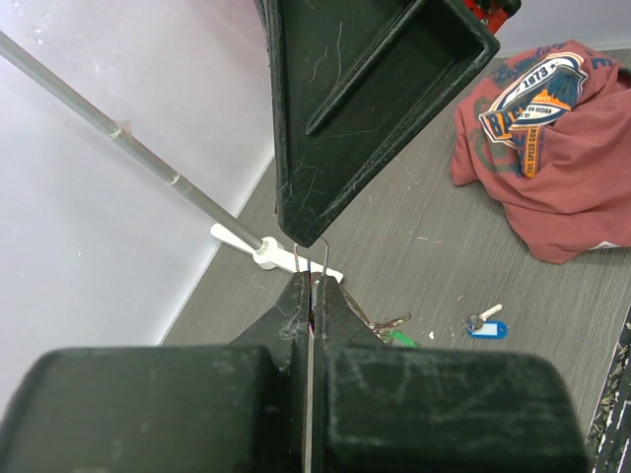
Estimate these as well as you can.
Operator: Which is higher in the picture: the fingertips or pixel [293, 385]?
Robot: the fingertips
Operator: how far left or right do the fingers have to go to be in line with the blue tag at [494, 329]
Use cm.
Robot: right 22.7 centimetres
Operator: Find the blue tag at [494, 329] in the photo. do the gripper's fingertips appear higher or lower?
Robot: higher
